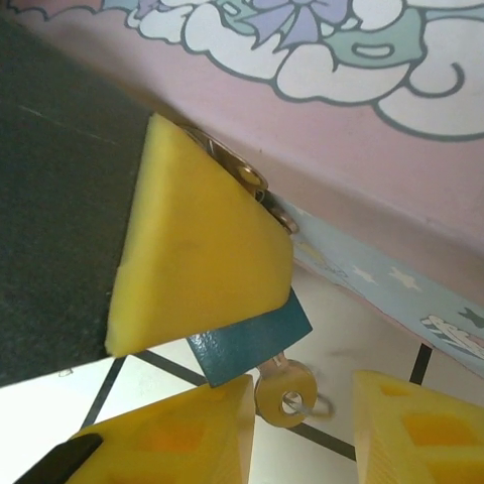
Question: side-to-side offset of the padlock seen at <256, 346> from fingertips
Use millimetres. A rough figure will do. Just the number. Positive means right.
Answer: -10

